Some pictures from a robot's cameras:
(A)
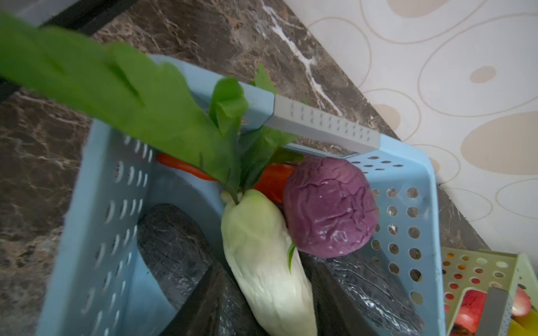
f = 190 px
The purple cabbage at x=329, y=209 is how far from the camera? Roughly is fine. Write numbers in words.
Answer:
Ten centimetres.
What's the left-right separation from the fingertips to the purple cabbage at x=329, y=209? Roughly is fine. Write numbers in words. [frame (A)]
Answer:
Three centimetres to the right.
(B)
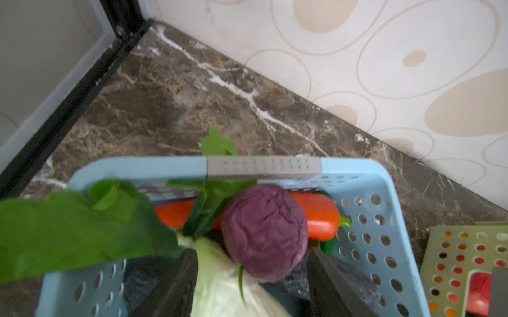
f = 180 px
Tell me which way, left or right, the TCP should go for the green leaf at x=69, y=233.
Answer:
Left.
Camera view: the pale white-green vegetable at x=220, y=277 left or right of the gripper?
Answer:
Left.
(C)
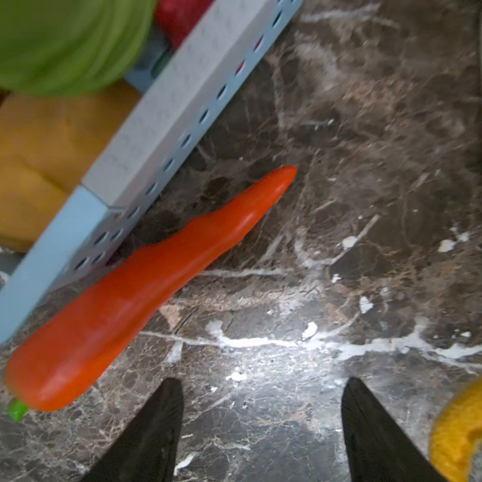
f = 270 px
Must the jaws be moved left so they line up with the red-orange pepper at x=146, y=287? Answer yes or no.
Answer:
Yes.
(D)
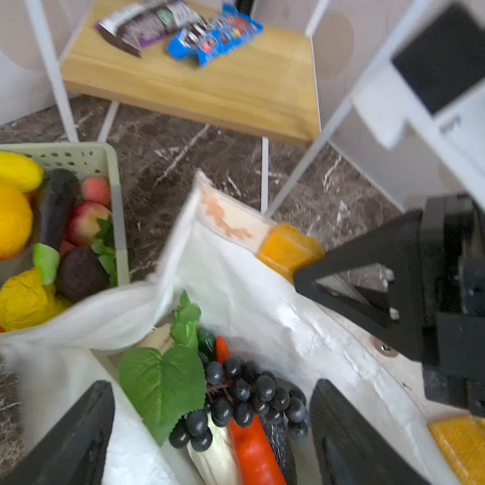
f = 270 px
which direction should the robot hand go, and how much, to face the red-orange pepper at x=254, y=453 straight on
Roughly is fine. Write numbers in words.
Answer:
Four centimetres to the right and eighteen centimetres down.
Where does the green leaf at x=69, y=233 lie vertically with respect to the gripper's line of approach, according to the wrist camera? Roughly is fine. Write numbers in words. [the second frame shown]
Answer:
Three centimetres up.
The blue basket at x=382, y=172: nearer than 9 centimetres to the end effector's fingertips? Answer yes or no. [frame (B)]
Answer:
No.
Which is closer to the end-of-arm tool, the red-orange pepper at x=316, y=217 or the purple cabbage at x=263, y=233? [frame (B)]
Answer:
The purple cabbage.
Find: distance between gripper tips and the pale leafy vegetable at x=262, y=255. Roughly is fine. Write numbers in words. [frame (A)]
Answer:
One centimetre.
